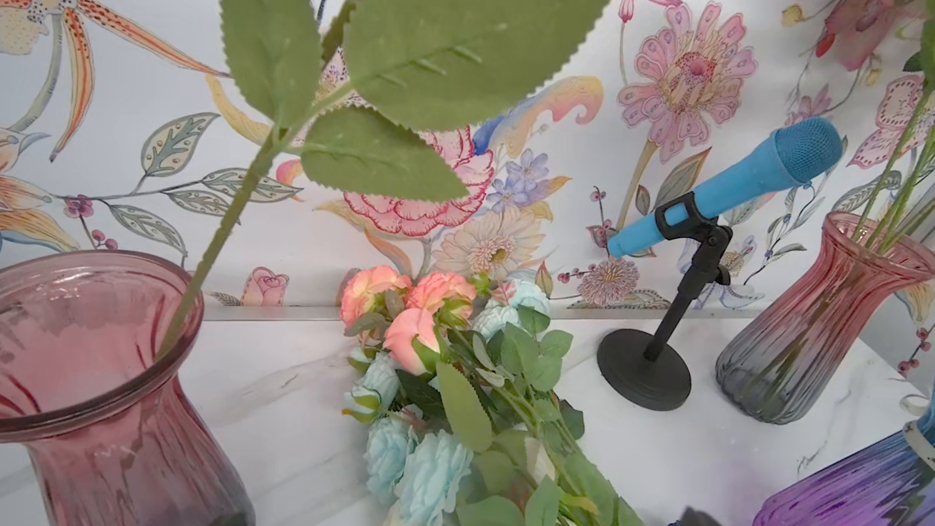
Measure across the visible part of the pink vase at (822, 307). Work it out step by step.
Real size ≈ 20.3 cm
Endpoints: (732, 401), (875, 253)
Size in the image = sqrt((875 - 732)^2 + (401 - 253)^2) = 206 px
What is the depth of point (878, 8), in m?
0.458
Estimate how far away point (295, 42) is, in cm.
12.0
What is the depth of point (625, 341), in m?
0.551
